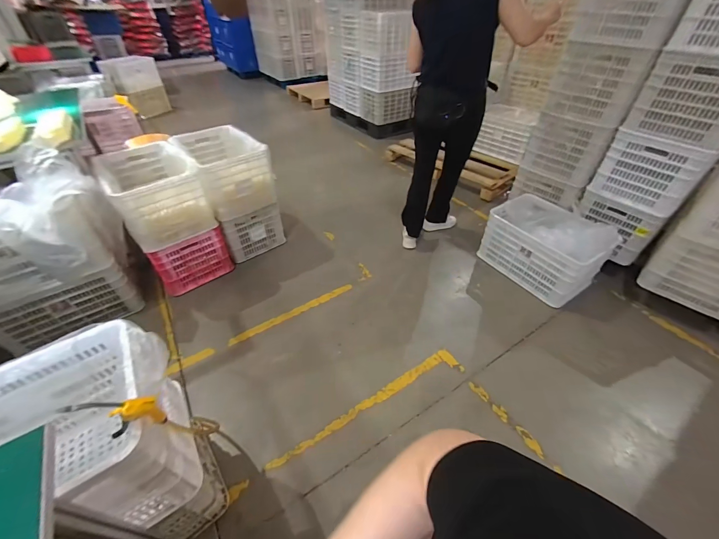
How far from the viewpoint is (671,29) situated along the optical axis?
109.6 cm

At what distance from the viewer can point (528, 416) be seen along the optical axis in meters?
1.29

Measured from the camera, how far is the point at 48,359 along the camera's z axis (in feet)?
2.33

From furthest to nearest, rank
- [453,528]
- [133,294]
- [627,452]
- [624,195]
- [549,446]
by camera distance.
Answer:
[133,294]
[624,195]
[549,446]
[627,452]
[453,528]

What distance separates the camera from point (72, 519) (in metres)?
0.51

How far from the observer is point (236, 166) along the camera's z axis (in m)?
1.54

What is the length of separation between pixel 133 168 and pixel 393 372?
163.9cm

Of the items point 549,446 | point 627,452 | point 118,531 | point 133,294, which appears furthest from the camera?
point 133,294

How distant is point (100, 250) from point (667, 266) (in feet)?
8.03

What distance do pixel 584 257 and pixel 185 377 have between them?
5.924 ft

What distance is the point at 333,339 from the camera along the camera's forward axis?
141.4cm

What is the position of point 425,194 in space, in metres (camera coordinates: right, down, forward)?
(0.370, -0.424, 1.741)

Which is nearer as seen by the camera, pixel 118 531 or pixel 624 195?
pixel 118 531

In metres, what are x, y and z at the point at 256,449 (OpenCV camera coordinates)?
(-0.359, 0.631, 1.079)

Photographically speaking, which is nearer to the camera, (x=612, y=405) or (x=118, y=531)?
(x=118, y=531)

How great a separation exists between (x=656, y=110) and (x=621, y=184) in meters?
0.30

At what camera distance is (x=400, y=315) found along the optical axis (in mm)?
1516

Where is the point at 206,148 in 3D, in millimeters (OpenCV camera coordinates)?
(-932, -737, 1874)

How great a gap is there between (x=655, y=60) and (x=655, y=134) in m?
0.27

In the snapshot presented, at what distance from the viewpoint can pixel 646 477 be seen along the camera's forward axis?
1032mm

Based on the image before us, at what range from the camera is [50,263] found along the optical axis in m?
1.19

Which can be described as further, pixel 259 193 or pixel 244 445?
pixel 259 193

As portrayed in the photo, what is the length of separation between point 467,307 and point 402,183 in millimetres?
1603
